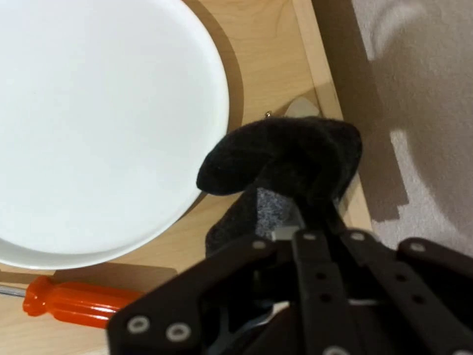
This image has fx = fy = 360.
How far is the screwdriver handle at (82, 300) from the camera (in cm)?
24.9
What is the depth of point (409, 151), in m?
0.429
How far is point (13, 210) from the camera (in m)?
0.287
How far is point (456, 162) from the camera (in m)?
0.364
